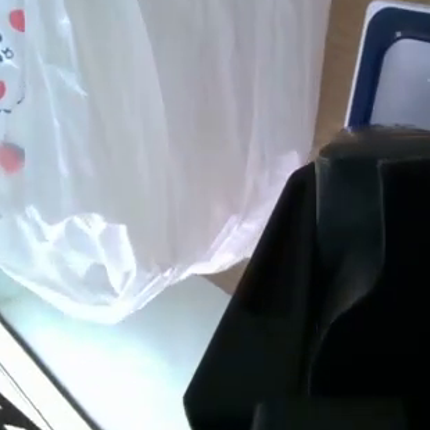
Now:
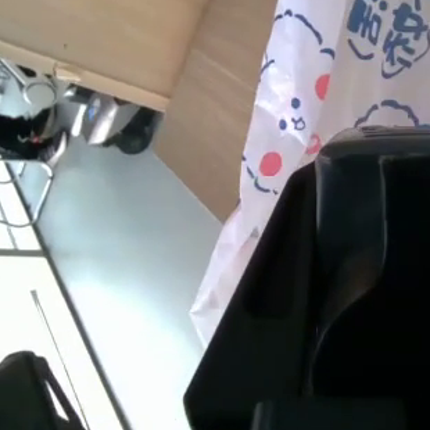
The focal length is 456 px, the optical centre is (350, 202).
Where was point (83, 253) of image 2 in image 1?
[26, 292]
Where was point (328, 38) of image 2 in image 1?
out of view
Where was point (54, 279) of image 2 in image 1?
[3, 327]
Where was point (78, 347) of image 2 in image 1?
[43, 383]
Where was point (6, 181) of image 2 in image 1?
out of view
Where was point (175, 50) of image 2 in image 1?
hidden
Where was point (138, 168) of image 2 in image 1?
hidden
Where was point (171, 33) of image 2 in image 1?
out of view
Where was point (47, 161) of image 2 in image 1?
out of view
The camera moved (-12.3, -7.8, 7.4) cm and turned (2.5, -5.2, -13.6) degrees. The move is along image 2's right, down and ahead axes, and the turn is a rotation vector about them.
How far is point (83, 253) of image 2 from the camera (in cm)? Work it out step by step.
Match in image 1: (26, 292)
Lens distortion: too large to triangulate
Depth ≈ 225.1 cm
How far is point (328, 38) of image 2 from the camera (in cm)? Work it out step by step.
Match in image 1: out of view, so can't triangulate
Depth ≈ 19.3 cm
